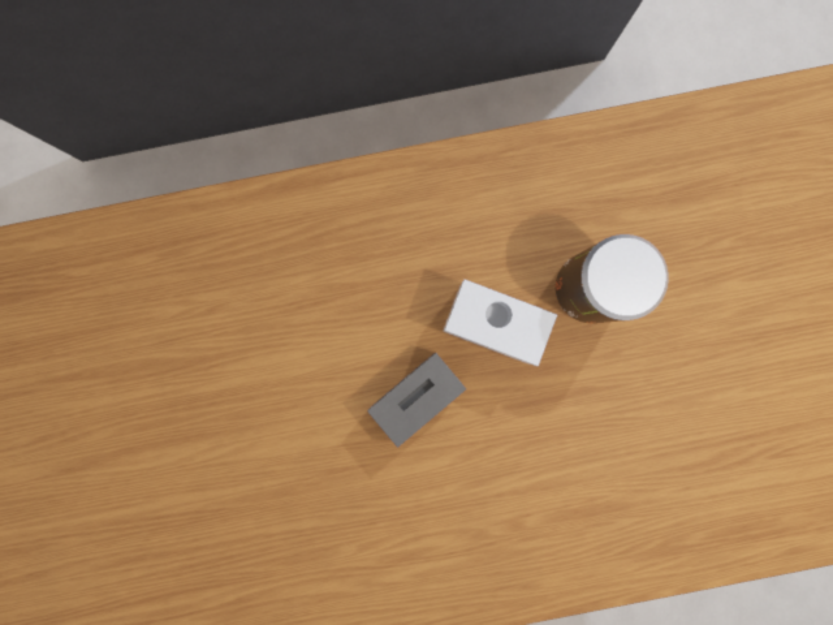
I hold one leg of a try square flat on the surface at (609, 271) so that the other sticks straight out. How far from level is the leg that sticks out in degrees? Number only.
90
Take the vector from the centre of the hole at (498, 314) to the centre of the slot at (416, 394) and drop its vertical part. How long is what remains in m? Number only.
0.109
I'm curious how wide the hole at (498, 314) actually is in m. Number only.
0.025
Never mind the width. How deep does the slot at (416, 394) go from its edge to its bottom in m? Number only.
0.010
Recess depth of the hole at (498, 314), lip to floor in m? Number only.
0.030
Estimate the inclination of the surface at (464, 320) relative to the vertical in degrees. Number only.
90
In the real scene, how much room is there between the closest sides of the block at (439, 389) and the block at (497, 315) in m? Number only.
0.023
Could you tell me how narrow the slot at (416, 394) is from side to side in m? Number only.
0.009
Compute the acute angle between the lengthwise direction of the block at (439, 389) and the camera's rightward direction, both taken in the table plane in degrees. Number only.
40
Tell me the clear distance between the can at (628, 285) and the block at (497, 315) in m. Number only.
0.020
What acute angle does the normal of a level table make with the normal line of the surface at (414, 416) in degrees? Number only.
1
